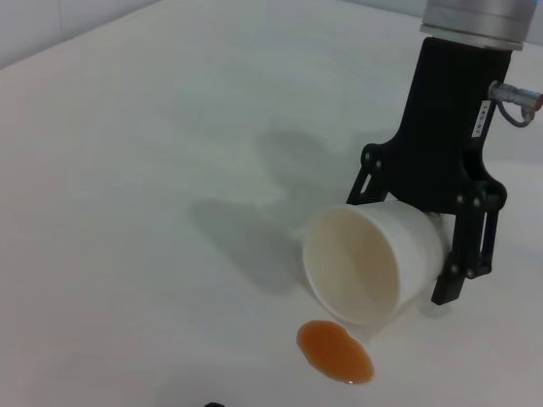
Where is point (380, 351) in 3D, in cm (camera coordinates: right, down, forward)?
(6.1, 8.3, 33.6)

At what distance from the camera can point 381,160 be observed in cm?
35.7

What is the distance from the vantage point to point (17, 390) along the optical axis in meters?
0.286

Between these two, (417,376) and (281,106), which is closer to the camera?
(417,376)

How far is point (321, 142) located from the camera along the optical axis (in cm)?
52.5

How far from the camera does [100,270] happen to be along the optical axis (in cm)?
36.1

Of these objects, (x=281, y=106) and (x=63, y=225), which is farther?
(x=281, y=106)

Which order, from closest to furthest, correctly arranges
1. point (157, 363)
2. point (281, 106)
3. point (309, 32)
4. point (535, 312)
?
point (157, 363), point (535, 312), point (281, 106), point (309, 32)

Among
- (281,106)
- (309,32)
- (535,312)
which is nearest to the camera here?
(535,312)

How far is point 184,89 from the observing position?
0.580m

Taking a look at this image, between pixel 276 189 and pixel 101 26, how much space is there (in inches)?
14.31

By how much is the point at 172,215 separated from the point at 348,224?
13.7cm

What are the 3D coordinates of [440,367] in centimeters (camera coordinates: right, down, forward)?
(9.3, 9.1, 33.2)

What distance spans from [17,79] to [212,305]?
1.118 feet

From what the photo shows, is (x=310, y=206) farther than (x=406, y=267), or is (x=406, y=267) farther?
(x=310, y=206)

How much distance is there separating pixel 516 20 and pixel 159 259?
0.243 meters

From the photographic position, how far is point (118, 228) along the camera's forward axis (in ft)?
1.295

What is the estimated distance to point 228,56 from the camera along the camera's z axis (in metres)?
0.662

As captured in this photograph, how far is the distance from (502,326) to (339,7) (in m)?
0.618

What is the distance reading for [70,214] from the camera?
1.316 ft

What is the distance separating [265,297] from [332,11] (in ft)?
1.966

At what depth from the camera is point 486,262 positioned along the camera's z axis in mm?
340

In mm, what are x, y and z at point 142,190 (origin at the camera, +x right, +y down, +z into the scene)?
(-95, -9, 434)
